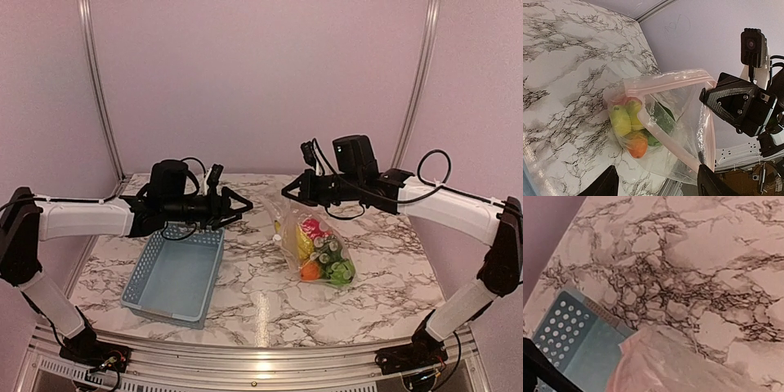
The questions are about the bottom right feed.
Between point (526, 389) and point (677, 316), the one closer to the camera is point (526, 389).
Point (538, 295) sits 65 centimeters from the camera.
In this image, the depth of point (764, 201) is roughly 42 centimeters.
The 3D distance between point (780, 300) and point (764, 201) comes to 15 centimeters.
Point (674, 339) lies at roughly 41 centimeters from the camera.
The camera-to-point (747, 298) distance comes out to 37 centimeters.
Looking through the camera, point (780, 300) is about 35 centimeters away.
